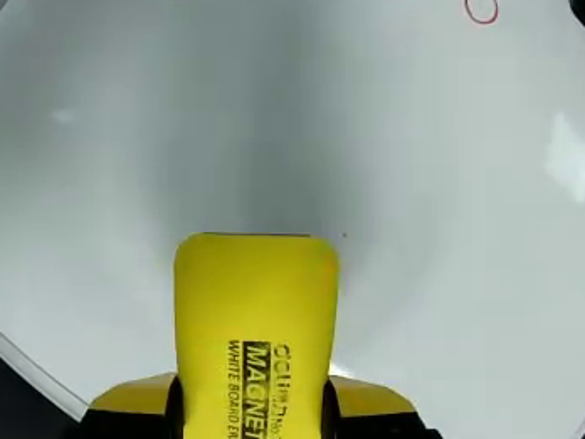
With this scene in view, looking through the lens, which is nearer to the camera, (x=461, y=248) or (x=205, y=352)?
(x=205, y=352)

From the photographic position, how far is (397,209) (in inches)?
6.88

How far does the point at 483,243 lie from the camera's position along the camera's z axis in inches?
6.95

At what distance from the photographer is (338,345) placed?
0.172 meters

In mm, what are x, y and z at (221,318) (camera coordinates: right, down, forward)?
(-19, 27, 91)

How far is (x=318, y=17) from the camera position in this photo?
176mm

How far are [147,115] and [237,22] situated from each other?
0.236 ft

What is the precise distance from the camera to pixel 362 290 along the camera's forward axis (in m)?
0.173

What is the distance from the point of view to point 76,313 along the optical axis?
0.165m

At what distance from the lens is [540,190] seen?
0.180 metres

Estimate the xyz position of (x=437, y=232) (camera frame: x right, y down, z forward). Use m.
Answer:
(0.077, 0.007, 0.175)

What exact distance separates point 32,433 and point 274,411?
20.3 centimetres

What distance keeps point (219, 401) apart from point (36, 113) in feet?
0.635

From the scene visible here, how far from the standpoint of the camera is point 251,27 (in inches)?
6.84

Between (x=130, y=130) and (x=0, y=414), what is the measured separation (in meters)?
0.221

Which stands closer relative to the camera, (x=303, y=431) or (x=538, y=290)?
(x=303, y=431)

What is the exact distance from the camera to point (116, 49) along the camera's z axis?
170 mm

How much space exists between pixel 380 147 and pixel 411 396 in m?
0.136

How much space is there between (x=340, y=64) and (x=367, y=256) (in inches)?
3.96

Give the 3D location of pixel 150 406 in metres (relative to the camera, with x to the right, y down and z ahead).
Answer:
(-0.034, 0.047, 0.074)
